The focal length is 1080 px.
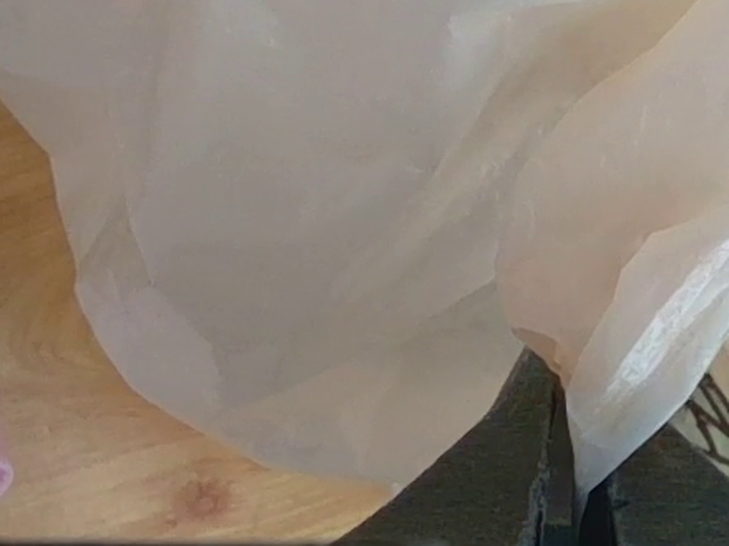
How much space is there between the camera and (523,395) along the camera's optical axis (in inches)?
4.44

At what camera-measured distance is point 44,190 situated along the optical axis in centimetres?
26.4

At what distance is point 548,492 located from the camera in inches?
3.67

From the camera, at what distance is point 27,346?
0.265m

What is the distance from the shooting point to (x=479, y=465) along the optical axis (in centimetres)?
10.0

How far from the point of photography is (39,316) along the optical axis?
0.266 m

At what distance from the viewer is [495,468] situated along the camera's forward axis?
0.098 m

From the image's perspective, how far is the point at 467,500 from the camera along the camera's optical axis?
91 millimetres

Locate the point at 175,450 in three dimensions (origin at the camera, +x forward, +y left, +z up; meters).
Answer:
(0.290, 0.046, -0.045)

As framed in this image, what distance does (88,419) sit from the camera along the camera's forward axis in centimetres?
27.6

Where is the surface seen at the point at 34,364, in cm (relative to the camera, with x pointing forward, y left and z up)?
(26.7, 7.3, -2.0)

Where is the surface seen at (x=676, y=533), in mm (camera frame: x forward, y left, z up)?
(82, -24, -20)
